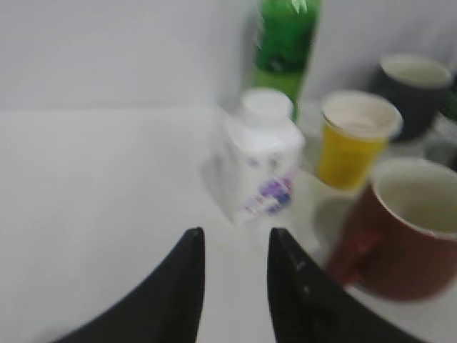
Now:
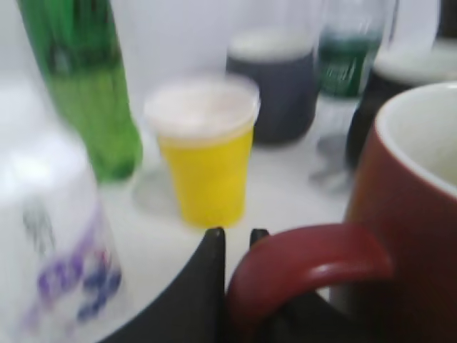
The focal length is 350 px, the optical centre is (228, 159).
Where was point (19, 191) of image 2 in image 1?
[271, 145]
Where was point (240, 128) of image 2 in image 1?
[382, 132]
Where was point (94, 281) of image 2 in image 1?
[280, 196]
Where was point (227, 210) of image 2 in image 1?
[353, 179]
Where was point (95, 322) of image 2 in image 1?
[271, 218]
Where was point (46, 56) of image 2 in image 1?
[267, 57]
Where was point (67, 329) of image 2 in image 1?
[260, 217]
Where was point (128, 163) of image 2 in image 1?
hidden
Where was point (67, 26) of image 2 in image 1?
[287, 43]
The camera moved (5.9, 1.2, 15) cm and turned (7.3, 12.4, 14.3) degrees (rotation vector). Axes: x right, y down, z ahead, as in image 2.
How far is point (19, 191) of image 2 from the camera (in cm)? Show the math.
Match in image 1: (271, 145)
Lens distortion: small
Without the rotation = (271, 145) rotated by (-7.3, -12.4, -14.3) degrees = (196, 189)
Disparity in x = 196 - 19 = 177 px
Pixels from centre = 196 - 228 = -32 px
Depth = (focal length × move right - pixels from centre × move ahead) / disparity = (350 × 5.9 - (-32) × 15) / 177 = (2065 - (-480)) / 177 = 2545 / 177 = 14.4 cm
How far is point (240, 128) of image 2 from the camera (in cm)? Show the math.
Match in image 1: (382, 132)
Lens distortion: small
Without the rotation = (382, 132) rotated by (-7.3, -12.4, -14.3) degrees = (293, 151)
Disparity in x = 293 - 240 = 53 px
Pixels from centre = 293 - 228 = 65 px
Depth = (focal length × move right - pixels from centre × move ahead) / disparity = (350 × 5.9 - 65 × 15) / 53 = (2065 - 975) / 53 = 1090 / 53 = 20.6 cm
